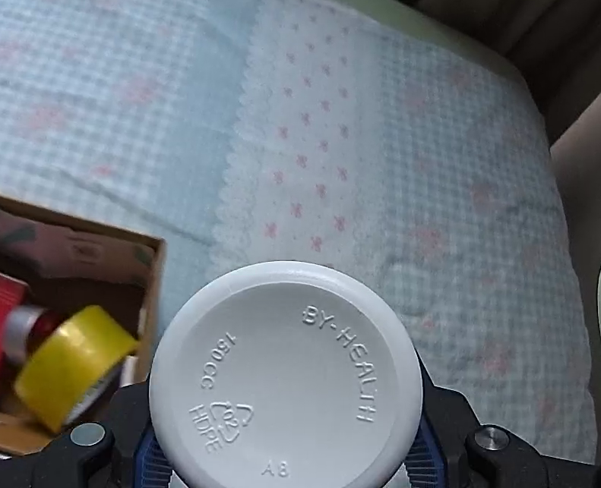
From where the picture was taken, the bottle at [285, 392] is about 7.3 centimeters away.
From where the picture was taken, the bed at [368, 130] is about 54.8 centimeters away.
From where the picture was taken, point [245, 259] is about 43.3 centimeters away.
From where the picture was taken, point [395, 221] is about 50.9 centimeters away.
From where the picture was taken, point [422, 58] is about 63.9 centimeters away.
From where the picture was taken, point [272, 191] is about 47.0 centimeters away.
